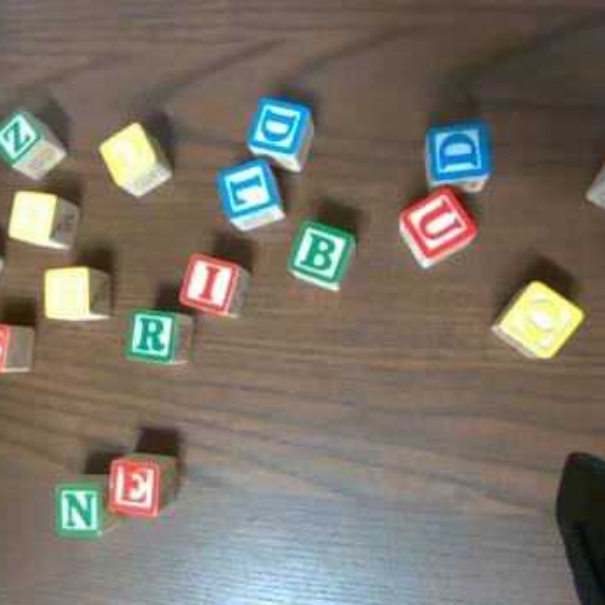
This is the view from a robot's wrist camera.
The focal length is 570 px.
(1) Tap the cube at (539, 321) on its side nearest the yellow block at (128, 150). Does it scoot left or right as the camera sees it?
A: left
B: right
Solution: B: right
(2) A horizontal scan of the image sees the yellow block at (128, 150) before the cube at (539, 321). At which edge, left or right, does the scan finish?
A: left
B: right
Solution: B: right
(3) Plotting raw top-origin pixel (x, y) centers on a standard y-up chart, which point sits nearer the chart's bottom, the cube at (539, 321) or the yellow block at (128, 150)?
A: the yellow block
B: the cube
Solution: A: the yellow block
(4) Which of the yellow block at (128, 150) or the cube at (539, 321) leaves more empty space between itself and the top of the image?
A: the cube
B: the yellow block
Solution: A: the cube
